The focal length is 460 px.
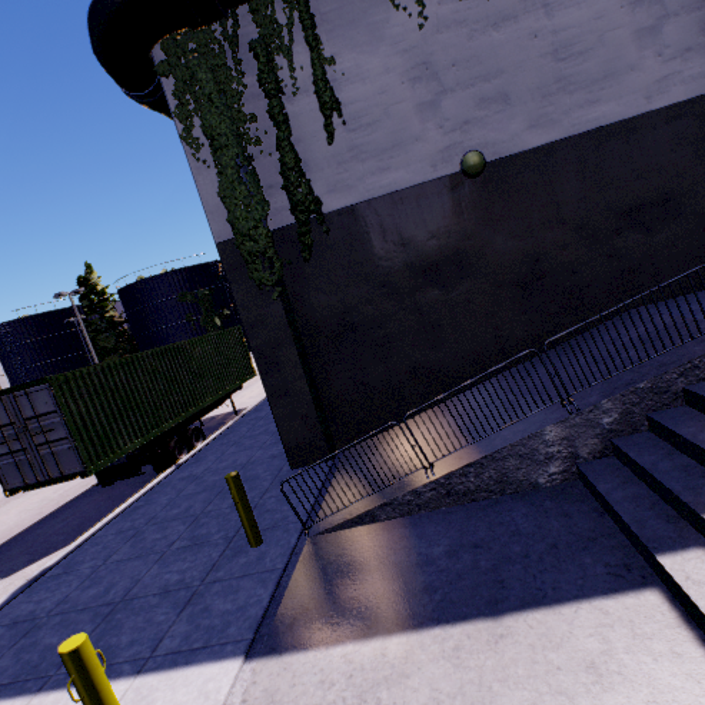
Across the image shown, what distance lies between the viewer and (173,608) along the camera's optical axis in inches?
233

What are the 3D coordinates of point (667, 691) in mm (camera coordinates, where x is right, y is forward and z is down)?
(2234, 2992, 2407)

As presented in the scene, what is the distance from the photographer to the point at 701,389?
17.9 ft

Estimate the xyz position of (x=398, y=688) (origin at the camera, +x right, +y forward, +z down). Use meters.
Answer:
(0.39, 3.71, 2.86)

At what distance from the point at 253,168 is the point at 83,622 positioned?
786 cm

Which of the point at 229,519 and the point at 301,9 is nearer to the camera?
the point at 229,519

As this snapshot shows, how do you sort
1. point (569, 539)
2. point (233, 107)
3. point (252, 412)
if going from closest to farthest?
point (569, 539) → point (233, 107) → point (252, 412)

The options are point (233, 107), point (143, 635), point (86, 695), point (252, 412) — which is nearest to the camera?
point (86, 695)

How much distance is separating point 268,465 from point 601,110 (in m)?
9.94

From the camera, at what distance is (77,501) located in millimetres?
13575

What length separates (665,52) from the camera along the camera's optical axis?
322 inches

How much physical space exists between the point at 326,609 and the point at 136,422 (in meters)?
9.60

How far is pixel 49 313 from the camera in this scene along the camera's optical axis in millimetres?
62409

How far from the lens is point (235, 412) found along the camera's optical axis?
19.2 meters

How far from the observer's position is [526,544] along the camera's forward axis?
5.07m

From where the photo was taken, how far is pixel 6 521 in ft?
45.0

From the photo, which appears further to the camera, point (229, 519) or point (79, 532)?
point (79, 532)

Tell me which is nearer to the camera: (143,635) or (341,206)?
(143,635)

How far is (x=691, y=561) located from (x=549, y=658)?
1.54 m

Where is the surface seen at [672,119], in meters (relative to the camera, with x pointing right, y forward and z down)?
(5.89, 8.32, -4.25)

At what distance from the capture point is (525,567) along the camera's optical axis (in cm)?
470

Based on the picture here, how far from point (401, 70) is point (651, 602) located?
919 cm

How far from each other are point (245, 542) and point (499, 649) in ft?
14.8
